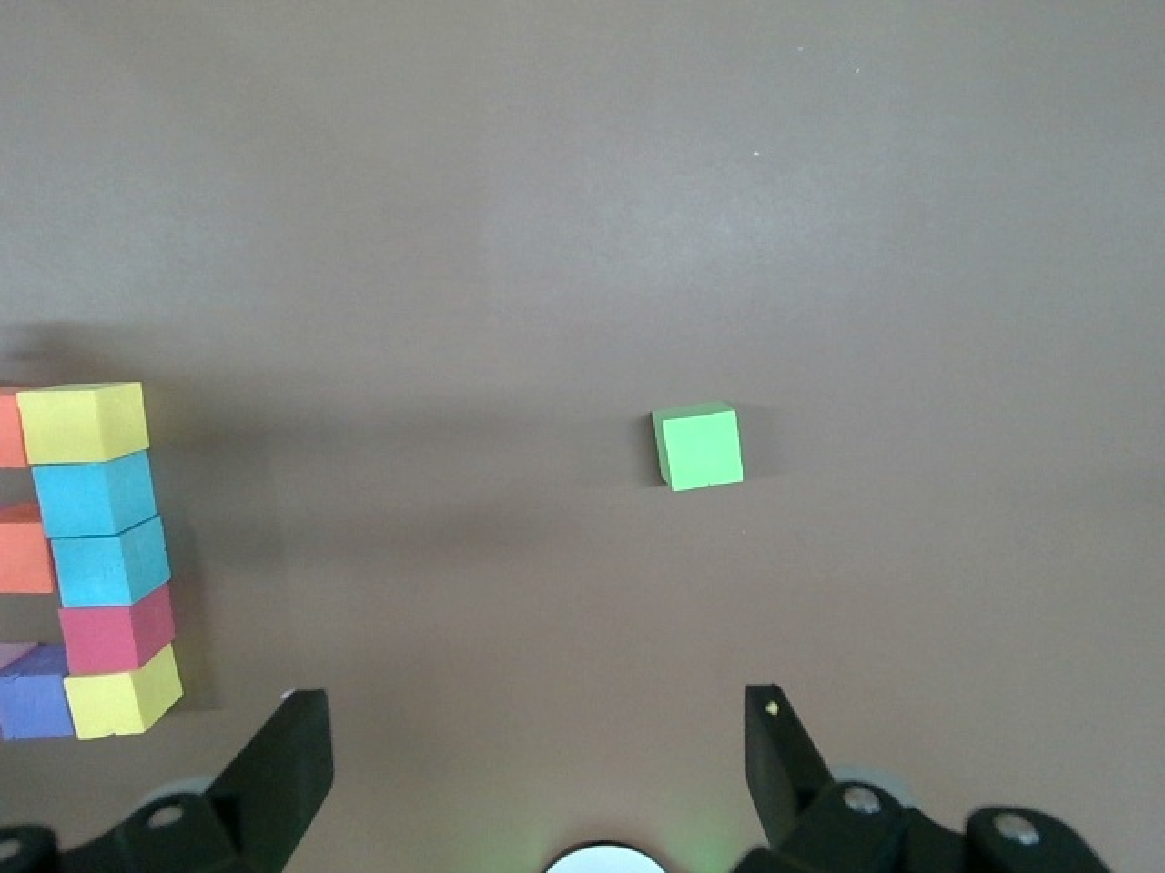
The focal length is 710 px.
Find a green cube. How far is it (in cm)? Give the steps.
Position in the image: (698, 437)
Endpoints: (659, 452), (740, 440)
Size in pixels = √((740 − 659)² + (452 − 440)²) = 82 px
Physical size ≈ 6.5 cm
Distance from the camera = focal length × physical size ÷ size in pixels = 710 × 6.5 ÷ 82 = 56.3 cm
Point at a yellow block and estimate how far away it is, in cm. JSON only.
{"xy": [111, 704], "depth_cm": 60.5}
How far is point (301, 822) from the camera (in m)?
0.135
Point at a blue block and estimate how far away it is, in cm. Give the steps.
Position in the image: (86, 499)
Endpoints: (91, 464), (101, 536)
Size in pixels = √((101 − 91)² + (536 − 464)²) = 73 px
Physical size ≈ 6.0 cm
Distance from the camera = focal length × physical size ÷ size in pixels = 710 × 6.0 ÷ 73 = 58.4 cm
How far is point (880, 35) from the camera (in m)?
0.559
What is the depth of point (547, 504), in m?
0.633
